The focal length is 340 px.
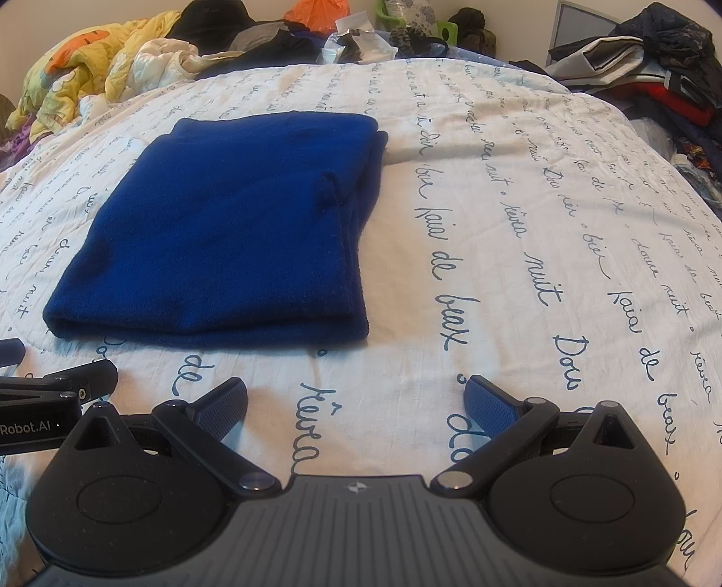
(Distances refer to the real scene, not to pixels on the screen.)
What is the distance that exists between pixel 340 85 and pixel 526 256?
435 millimetres

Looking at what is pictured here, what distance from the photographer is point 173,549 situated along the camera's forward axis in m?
0.036

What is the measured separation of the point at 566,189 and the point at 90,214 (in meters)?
0.472

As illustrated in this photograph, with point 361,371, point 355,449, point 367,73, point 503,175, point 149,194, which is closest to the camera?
point 355,449

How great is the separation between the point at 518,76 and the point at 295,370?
2.601ft

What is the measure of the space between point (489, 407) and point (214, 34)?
111.0cm

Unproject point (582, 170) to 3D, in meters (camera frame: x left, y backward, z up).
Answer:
(-0.258, -0.308, 0.153)

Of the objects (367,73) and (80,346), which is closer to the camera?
(80,346)

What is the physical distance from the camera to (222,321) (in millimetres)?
156

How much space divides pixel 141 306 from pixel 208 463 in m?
0.133

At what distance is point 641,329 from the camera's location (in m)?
0.170

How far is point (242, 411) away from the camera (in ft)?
0.441

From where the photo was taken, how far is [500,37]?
185.6 cm

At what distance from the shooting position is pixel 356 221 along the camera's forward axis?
19.4cm

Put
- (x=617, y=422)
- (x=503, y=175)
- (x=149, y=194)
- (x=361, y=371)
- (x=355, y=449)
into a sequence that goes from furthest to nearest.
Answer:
(x=503, y=175)
(x=149, y=194)
(x=361, y=371)
(x=355, y=449)
(x=617, y=422)

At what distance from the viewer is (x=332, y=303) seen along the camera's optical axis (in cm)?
15.3

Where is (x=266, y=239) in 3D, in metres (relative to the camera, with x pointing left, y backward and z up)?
(0.051, -0.175, 0.034)

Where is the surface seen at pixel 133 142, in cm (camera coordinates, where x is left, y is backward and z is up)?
(31.8, -35.5, 22.5)

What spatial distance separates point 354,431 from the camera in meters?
0.139

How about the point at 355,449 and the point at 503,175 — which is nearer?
the point at 355,449

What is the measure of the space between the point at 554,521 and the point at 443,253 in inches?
7.20

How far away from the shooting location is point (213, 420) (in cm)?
9.5

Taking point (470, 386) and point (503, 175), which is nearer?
point (470, 386)
